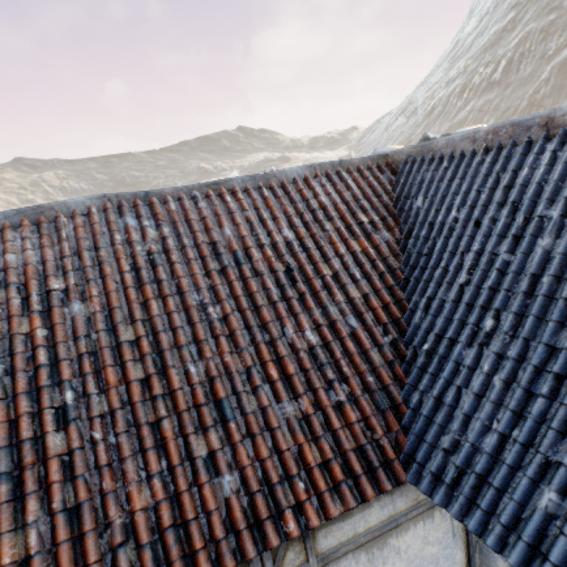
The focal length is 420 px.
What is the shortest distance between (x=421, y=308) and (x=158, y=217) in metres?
3.38

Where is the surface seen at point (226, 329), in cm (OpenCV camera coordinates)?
(-62, 50, 454)

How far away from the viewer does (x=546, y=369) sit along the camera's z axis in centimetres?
330

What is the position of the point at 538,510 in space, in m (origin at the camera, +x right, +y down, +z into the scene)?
(1.76, 1.56, 2.85)

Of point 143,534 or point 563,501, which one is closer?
point 563,501

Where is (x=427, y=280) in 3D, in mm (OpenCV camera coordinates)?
(1700, -40, 4902)

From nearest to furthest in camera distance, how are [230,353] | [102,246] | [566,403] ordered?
[566,403] < [230,353] < [102,246]

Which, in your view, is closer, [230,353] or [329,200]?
[230,353]

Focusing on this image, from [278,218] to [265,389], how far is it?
95.0 inches

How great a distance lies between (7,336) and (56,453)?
53.5 inches

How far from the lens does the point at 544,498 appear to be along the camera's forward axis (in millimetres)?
2865

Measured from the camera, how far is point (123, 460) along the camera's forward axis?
3.59 meters

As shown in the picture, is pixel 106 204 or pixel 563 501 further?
pixel 106 204

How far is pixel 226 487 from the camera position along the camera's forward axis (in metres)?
3.57

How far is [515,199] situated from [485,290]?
1.03m

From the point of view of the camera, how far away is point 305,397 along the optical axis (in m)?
4.15

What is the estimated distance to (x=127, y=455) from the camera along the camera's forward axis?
3.61m

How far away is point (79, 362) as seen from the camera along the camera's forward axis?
13.4 feet

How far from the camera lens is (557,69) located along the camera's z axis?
7158cm

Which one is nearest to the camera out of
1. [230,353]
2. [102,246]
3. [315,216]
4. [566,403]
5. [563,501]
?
[563,501]

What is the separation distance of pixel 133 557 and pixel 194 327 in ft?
6.78

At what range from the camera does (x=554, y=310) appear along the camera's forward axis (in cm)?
342

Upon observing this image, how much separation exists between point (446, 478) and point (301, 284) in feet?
8.22
